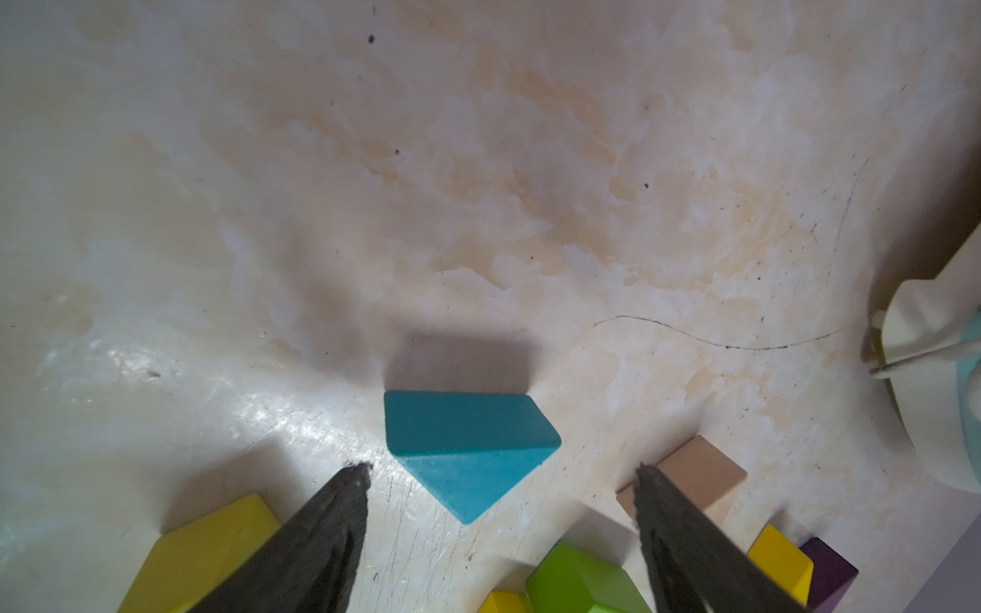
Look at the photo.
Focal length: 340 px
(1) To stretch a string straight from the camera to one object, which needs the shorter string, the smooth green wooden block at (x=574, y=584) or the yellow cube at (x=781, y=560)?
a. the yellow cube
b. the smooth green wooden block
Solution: b
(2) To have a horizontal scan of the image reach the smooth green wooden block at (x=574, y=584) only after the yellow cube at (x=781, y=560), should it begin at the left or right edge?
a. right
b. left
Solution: a
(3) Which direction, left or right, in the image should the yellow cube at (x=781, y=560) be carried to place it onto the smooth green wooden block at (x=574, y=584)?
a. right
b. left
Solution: b
